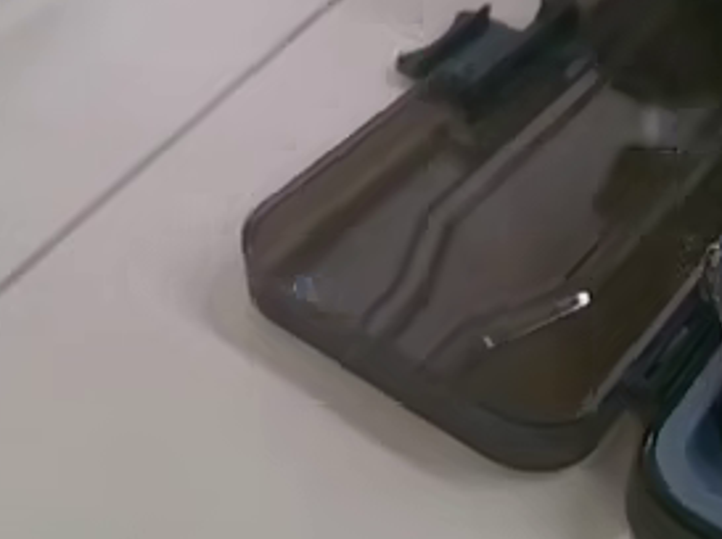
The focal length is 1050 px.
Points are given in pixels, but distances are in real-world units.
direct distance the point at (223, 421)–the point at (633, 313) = 3.3 inches
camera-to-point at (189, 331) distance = 8.6 inches
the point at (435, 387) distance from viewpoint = 7.9 inches
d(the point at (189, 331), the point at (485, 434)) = 2.5 inches
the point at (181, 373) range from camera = 8.3 inches
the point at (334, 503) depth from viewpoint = 7.5 inches
